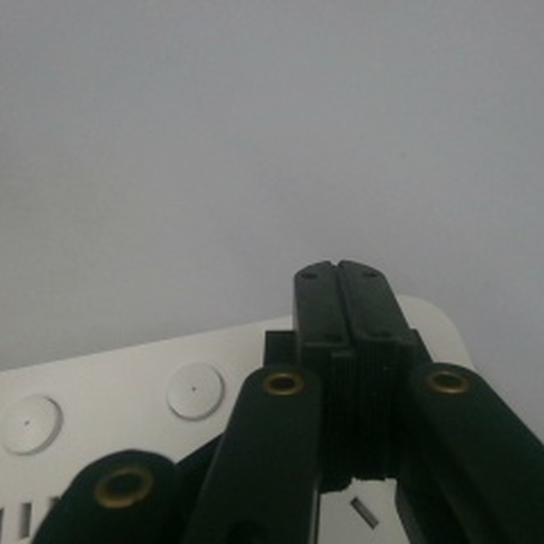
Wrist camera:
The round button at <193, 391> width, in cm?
To fit around the round button at <193, 391>, the fingers should spread 1.5 centimetres.
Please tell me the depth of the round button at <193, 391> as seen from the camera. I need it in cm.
In camera coordinates, the round button at <193, 391> has a depth of 12.8 centimetres.
